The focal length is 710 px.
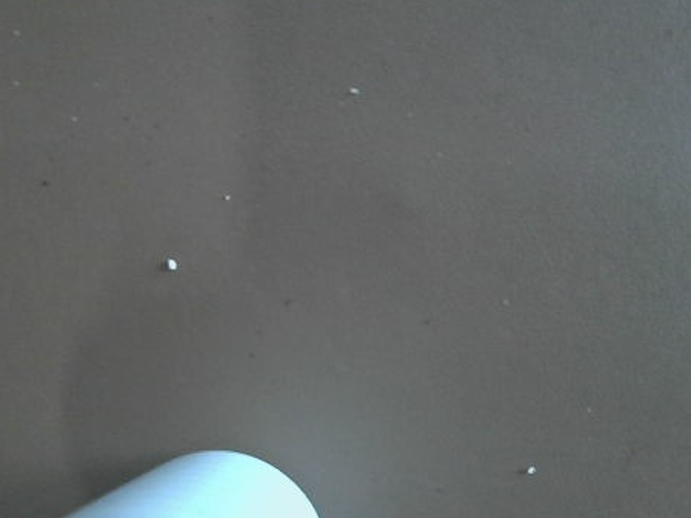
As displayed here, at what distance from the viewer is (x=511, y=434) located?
0.18 m

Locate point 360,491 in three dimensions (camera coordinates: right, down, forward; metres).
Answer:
(0.004, 0.061, 0.185)

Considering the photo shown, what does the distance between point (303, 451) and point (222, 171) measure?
77mm

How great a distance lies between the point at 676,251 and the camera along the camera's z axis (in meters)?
0.18

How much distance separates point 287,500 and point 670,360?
0.10 m

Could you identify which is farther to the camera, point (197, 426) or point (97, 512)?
point (197, 426)

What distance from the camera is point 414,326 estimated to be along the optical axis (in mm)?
183

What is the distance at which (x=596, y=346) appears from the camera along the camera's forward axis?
181 millimetres

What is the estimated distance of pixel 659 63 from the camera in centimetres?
17.8

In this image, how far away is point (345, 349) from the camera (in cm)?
18.4

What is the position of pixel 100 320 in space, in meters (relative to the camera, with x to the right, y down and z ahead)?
(-0.066, 0.017, 0.188)

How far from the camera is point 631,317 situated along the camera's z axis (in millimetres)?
180

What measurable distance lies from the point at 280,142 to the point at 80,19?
0.06 m

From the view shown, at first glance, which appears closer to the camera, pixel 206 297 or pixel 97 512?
pixel 97 512

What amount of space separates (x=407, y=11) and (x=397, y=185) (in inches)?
1.68

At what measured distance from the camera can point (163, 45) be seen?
0.18 m

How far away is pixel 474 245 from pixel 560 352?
0.04 metres

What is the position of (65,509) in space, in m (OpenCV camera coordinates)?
(-0.077, 0.069, 0.190)

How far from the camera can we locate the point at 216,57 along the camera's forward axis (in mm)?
184
